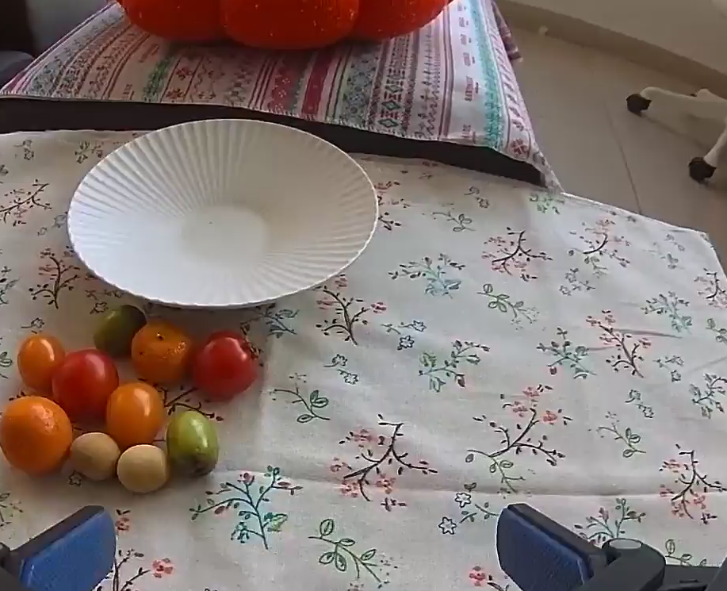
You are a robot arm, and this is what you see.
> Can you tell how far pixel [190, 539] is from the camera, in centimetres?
approx. 26.6 centimetres
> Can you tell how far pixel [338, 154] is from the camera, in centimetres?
approx. 45.3 centimetres
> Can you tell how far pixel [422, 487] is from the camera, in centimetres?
approx. 30.7 centimetres
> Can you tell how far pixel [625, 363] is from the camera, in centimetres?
approx. 39.2 centimetres
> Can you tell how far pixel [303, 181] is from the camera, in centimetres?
approx. 44.9 centimetres
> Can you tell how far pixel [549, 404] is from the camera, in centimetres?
approx. 35.9 centimetres
